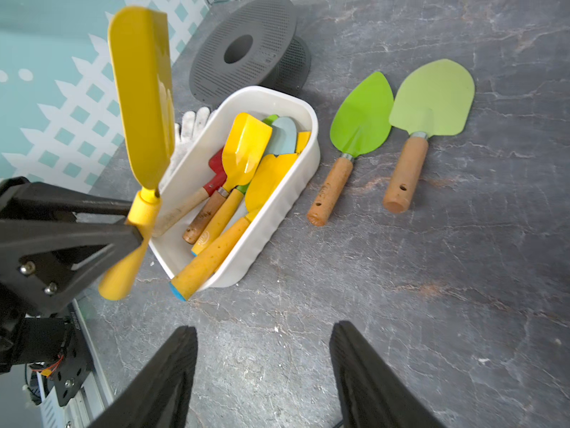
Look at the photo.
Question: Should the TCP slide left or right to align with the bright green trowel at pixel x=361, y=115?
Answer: right

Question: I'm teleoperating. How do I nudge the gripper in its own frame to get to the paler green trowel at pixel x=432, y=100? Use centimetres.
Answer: 18.9 centimetres to the right / 6.8 centimetres up / 23.1 centimetres forward

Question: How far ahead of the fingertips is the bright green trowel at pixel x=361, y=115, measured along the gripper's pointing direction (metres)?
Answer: 0.259 metres

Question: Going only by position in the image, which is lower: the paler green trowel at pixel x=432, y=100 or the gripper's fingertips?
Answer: the gripper's fingertips

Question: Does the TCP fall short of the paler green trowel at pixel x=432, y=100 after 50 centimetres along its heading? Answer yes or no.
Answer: no

